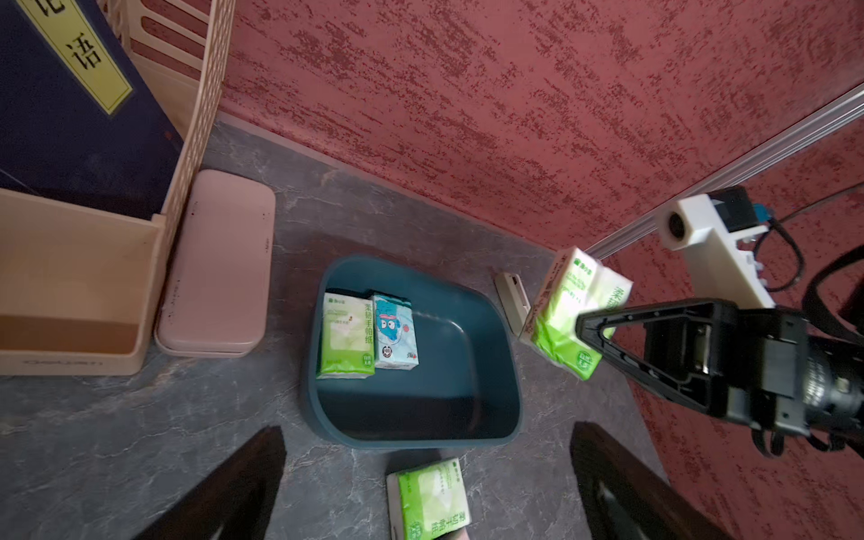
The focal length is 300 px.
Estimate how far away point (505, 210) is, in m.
0.648
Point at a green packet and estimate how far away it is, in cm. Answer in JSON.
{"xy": [427, 499], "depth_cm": 27.1}
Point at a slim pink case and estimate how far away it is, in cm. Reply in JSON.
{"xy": [217, 285], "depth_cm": 24.7}
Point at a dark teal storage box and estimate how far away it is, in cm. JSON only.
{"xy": [451, 402], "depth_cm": 36.4}
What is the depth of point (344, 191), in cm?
42.4
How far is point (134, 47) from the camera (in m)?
0.309
